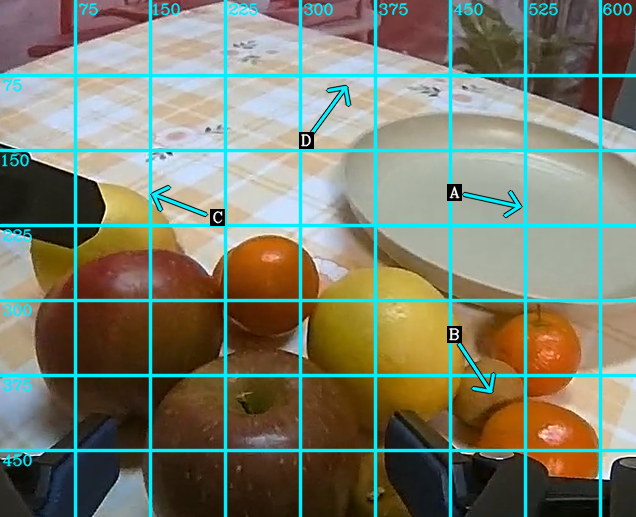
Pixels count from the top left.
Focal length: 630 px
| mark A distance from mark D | 20.4 centimeters. |
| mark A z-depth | 35.6 centimeters. |
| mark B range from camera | 22.1 centimeters. |
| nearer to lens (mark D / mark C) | Mark C. |
